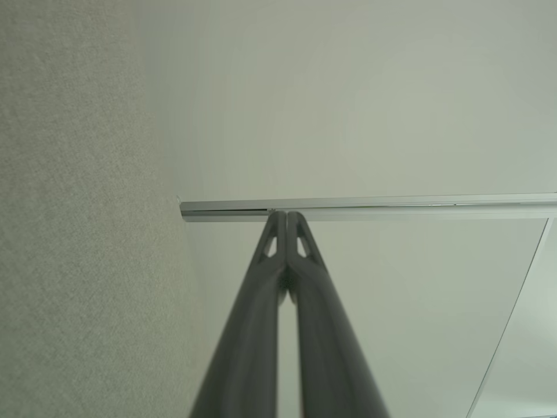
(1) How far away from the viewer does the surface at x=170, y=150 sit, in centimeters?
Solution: 70 centimeters
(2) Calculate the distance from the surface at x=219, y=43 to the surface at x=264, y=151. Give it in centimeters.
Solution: 25 centimeters
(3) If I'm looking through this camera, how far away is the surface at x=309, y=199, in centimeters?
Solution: 73 centimeters
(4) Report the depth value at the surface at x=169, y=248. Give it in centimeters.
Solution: 38 centimeters
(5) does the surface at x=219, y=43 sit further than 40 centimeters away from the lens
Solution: yes
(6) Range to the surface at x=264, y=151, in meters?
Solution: 0.70 meters
